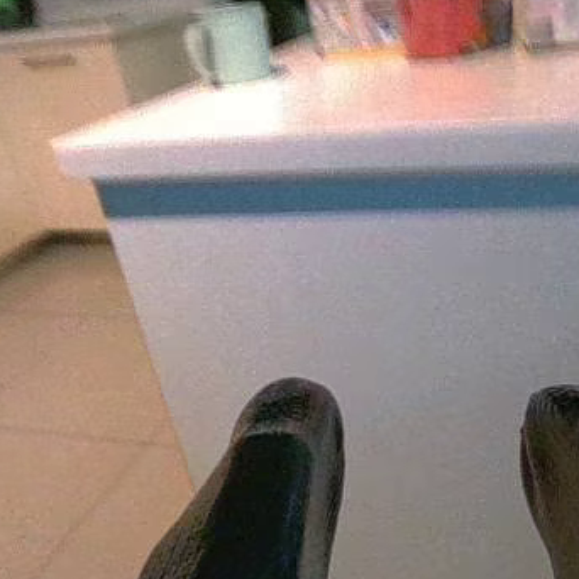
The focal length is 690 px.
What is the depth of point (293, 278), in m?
0.592
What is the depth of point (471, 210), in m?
0.510
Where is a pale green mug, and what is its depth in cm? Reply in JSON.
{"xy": [229, 49], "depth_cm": 73.2}
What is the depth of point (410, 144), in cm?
48.7
